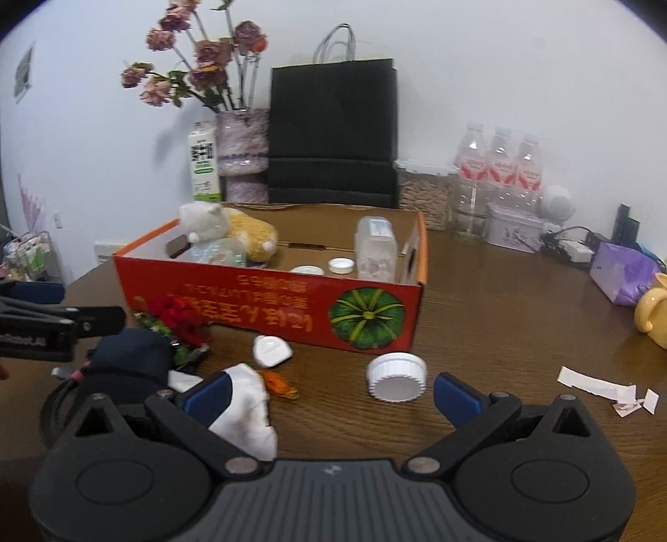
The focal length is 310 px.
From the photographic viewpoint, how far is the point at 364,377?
0.782 ft

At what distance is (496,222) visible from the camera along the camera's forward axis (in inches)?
19.50

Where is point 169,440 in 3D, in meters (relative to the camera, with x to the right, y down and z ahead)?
(-0.044, 0.037, 0.068)

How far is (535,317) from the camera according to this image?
30.9 centimetres

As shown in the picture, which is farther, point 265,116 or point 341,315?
point 265,116

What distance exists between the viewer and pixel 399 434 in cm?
19.1

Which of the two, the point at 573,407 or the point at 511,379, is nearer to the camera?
the point at 573,407

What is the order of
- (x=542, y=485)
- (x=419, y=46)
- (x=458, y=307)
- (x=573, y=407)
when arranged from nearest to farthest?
(x=542, y=485), (x=573, y=407), (x=458, y=307), (x=419, y=46)

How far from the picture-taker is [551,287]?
37.5cm

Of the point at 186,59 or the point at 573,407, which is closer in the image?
the point at 573,407

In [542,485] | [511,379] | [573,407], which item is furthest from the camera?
[511,379]

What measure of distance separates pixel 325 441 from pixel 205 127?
726 mm

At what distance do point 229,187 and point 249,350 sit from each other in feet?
1.679

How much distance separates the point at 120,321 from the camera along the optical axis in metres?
0.166

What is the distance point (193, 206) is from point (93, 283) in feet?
0.795

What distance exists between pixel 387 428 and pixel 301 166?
527mm

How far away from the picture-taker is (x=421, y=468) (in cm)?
5.5

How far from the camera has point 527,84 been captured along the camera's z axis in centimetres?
43.4

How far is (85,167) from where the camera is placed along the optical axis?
88.3cm

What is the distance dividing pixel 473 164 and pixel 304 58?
0.442 meters

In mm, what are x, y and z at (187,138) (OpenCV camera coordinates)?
(-417, -462, 724)

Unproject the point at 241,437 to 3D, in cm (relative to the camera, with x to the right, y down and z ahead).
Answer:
(-5.4, 8.0, 16.3)

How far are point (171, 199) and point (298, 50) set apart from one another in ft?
1.908
